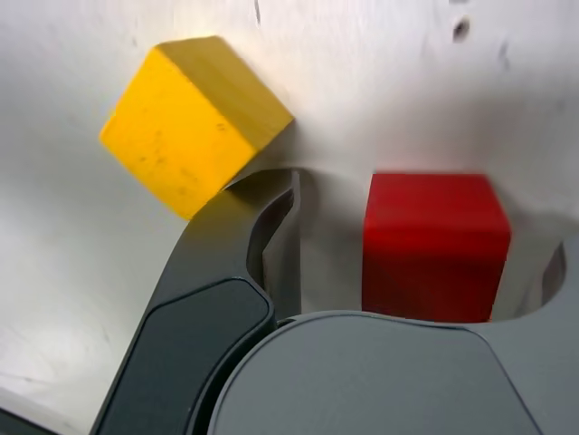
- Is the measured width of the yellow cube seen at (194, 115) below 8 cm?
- yes
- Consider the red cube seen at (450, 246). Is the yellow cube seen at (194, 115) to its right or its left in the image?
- left
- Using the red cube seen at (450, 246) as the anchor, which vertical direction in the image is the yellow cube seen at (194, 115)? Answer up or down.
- up
